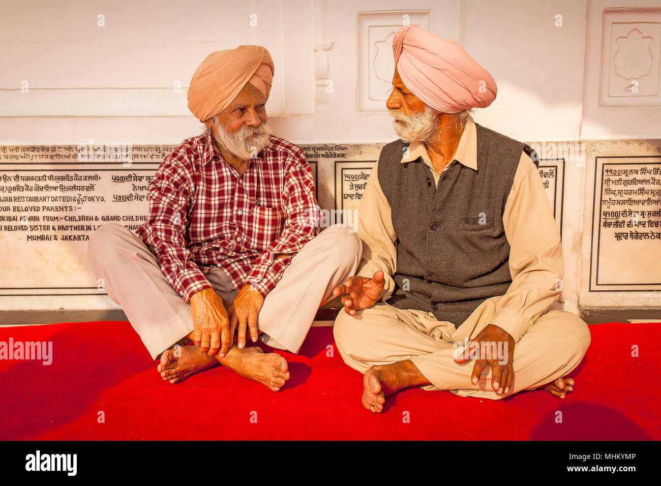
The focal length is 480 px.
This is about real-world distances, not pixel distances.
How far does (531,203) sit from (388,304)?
83cm

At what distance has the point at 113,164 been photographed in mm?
3326

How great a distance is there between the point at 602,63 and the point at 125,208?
345 cm

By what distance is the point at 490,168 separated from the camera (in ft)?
7.30

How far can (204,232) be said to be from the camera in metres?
2.67

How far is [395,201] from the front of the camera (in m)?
2.43

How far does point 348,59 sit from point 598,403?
250cm

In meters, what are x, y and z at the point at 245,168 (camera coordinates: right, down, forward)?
(-0.48, -0.42, 2.71)

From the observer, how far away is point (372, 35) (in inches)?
127

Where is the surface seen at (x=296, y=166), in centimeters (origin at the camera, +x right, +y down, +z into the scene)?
(-19, -43, 270)

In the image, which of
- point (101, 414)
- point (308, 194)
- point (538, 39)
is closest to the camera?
point (101, 414)

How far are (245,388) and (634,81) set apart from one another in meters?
3.22

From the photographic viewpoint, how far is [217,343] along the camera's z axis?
7.15 ft

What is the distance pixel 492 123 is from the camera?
10.7 feet

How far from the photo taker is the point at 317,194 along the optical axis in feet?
10.9

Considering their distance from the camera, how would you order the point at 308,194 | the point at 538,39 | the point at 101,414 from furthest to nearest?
the point at 538,39
the point at 308,194
the point at 101,414

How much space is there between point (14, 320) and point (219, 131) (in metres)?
2.05

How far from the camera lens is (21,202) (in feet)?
11.1

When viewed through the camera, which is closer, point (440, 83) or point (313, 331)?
point (440, 83)

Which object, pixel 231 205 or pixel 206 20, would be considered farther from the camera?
pixel 206 20

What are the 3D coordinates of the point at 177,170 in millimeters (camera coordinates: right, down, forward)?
(-821, -389, 2559)

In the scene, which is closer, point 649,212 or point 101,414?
point 101,414
